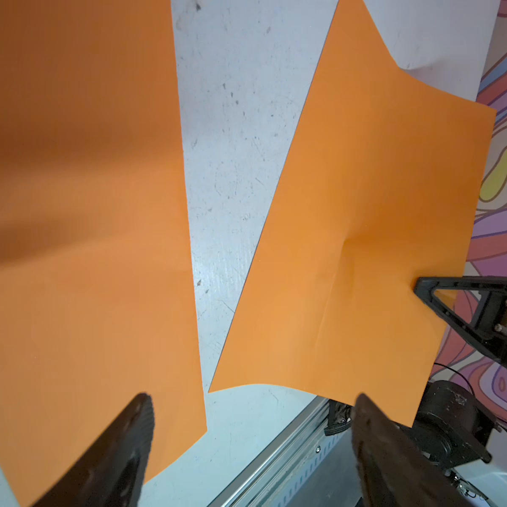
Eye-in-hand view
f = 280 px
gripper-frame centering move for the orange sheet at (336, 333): 8.9 cm to the right and 11.3 cm down.
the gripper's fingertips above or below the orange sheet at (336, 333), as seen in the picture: Below.
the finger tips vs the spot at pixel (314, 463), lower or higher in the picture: Higher.
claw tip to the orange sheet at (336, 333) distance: 21.4 cm.
